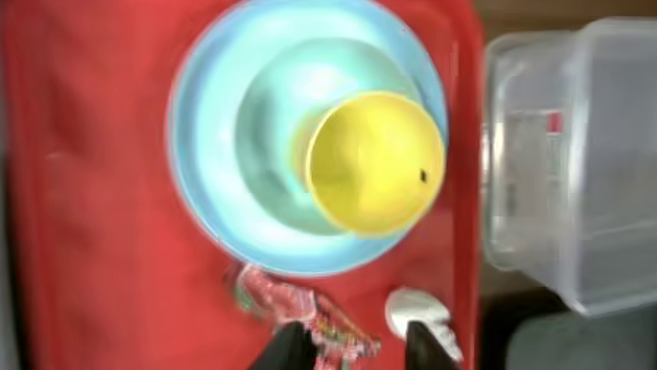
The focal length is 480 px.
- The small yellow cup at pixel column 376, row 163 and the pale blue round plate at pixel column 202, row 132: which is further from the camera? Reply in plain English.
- Looks like the pale blue round plate.
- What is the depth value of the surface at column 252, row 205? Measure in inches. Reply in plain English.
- Maybe 12.7 in.
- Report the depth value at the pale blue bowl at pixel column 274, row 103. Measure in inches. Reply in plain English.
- It's about 12.4 in away.
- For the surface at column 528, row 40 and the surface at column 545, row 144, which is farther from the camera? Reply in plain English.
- The surface at column 528, row 40 lies farther out.
